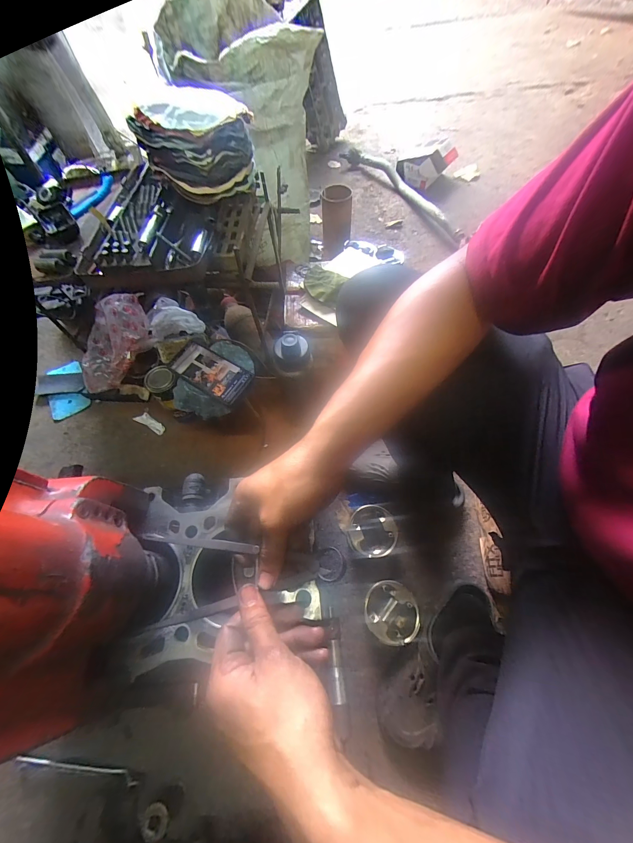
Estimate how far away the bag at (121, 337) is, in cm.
74.6
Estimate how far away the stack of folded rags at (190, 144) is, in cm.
53.0
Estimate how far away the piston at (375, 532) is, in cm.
59.4
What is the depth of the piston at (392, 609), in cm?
53.5
